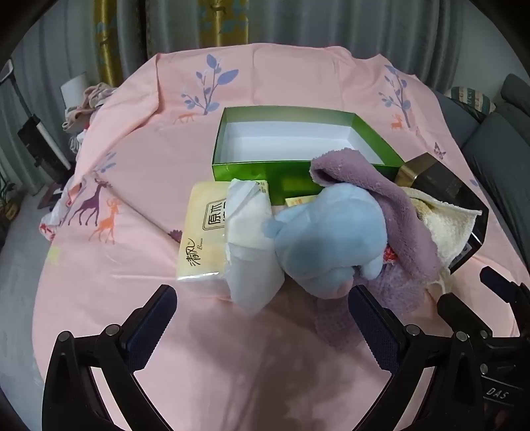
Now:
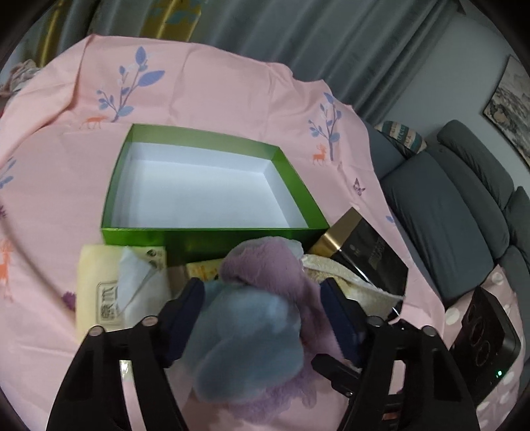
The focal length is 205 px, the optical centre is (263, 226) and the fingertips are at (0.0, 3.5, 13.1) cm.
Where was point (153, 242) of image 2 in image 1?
[257, 176]
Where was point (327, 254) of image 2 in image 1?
[408, 185]
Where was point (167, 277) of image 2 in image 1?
[269, 201]
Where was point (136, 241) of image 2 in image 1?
[242, 175]
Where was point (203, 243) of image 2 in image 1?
[299, 185]
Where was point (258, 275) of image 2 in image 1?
[341, 166]
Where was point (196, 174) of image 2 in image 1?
[288, 144]
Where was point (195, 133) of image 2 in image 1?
[281, 108]
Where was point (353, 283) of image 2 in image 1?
[433, 206]
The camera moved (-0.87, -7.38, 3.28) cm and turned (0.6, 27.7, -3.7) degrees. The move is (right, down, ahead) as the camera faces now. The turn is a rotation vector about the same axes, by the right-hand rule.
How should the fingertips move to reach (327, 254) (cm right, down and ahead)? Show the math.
In image 1: (408, 185)
Lens distortion: too large to triangulate
Estimated depth: about 23.1 cm
Right of the camera: about 7.6 cm
Down from the camera: about 3.3 cm
From the fingertips = (right, down, depth) - fingertips = (7.6, 3.3, 23.1) - (0.0, 3.5, 13.1) = (7.6, -0.2, 10.0) cm
Between the fingers? no
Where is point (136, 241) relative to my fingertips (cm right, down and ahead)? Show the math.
In image 1: (242, 175)
Lens distortion: large, but it mostly cancels out here
Corrected for the turn = (242, 175) rotated by (-0.6, -27.7, 3.7) degrees = (132, 163)
Parallax in y = 163 - 241 = -78 px
Pixels from centre = 163 - 226 = -63 px
Depth = (focal length * move down - pixels from centre * move ahead) / parallax = (205 * (-7.38) - (-63) * 3.28) / (-78) = (-1512.9 - (-206.64)) / (-78) = -1306.26 / (-78) = 16.7 cm
Right of the camera: about -12.1 cm
Down from the camera: about 1.4 cm
From the fingertips = (right, down, depth) - fingertips = (-12.1, 1.4, 16.7) - (0.0, 3.5, 13.1) = (-12.1, -2.1, 3.6) cm
Between the fingers? no
